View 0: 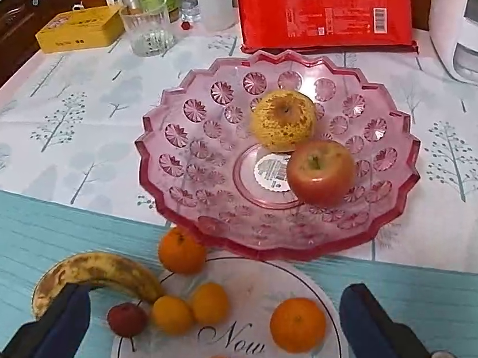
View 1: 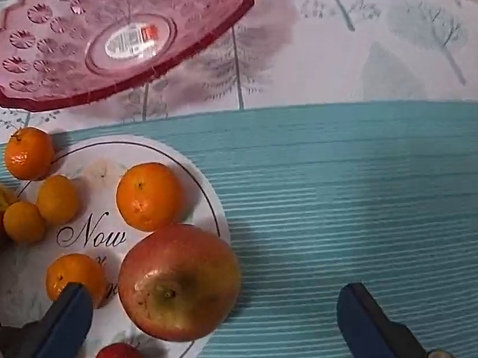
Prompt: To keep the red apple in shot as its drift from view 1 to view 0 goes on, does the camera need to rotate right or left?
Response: right

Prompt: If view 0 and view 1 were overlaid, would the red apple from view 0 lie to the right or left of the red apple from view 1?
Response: right

